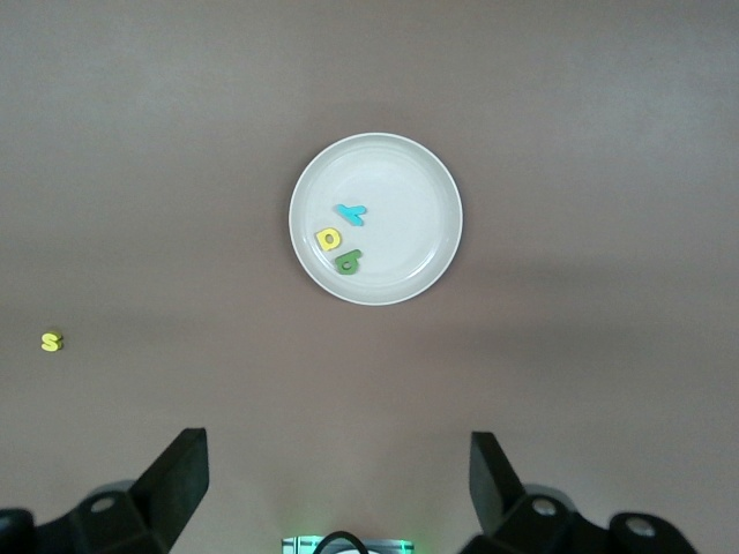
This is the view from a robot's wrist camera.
How far from the camera would you say the beige plate at (405,197) is? Use a full sentence.
From the lens, the beige plate at (405,197) is about 52.3 centimeters away.
Guess how far the point at (260,225) is from the lens. Use a full sentence.
The range from the camera to the point at (260,225) is 53.5 centimeters.
which one closer to camera, the point at (651,34) or the point at (588,359)? Use a full sentence.
Of the point at (651,34) and the point at (588,359), nearest the camera position is the point at (651,34).
